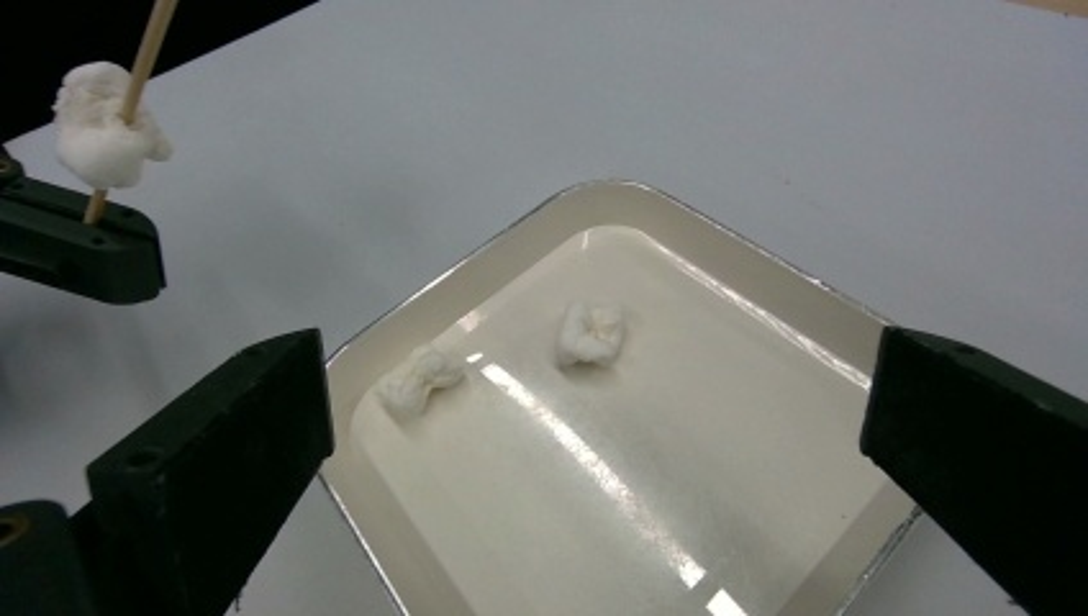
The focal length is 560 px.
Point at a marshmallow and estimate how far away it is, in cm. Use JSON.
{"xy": [591, 332], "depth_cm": 17.7}
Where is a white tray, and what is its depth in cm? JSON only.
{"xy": [655, 483], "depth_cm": 15.6}
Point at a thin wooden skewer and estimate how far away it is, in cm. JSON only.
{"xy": [134, 96], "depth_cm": 13.0}
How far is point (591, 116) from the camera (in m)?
0.272
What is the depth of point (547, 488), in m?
0.160
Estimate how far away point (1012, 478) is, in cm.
6.7
